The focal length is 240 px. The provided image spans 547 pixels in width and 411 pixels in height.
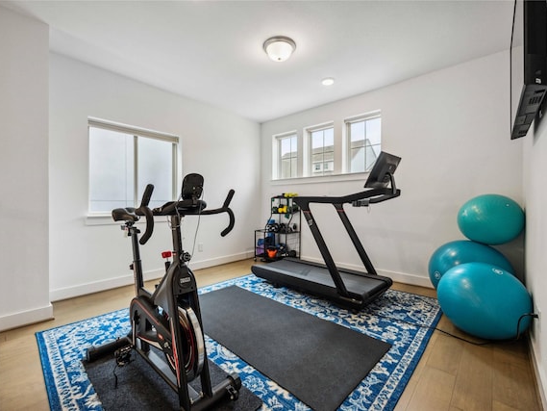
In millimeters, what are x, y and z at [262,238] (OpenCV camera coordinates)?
(-214, 668, 4983)

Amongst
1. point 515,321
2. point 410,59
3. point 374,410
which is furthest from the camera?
point 410,59

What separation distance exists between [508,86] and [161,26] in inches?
143

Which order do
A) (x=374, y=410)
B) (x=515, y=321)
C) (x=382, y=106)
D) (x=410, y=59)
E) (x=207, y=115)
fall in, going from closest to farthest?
(x=374, y=410)
(x=515, y=321)
(x=410, y=59)
(x=382, y=106)
(x=207, y=115)

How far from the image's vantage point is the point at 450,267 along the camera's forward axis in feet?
7.98

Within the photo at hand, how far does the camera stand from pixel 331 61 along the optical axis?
2880mm

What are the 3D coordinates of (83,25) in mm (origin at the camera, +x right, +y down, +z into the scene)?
(-1804, -1703, 2313)

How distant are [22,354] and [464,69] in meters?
5.00

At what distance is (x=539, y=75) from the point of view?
45.7 inches

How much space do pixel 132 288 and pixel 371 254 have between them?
3.32 m

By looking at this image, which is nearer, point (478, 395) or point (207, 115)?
point (478, 395)

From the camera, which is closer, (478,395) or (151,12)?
(478,395)

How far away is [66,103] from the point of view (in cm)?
278

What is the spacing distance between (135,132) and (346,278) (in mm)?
3435

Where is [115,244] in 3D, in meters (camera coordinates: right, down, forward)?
(-2.04, 0.51, 3.16)

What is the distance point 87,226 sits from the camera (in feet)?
9.67

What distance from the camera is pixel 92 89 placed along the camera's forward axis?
2.98 m

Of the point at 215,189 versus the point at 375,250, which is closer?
the point at 375,250

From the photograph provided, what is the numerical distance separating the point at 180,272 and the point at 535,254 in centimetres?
236

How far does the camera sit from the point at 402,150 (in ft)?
11.1

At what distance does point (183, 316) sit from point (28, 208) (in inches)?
81.7

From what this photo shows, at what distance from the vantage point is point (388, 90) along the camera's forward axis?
11.4 feet

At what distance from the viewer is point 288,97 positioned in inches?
154
